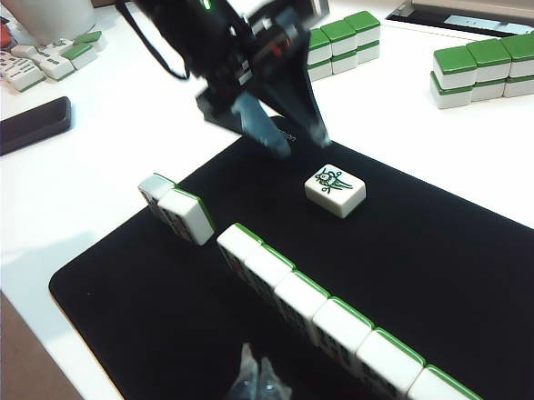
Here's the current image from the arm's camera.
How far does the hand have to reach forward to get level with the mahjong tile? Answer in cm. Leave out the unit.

24.2

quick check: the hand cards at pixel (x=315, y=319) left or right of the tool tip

right

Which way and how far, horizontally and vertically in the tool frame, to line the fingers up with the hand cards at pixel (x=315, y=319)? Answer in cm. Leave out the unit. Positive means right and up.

[1.8, -10.7]

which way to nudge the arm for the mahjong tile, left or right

right

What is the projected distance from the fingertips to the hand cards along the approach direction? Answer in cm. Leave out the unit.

11.4

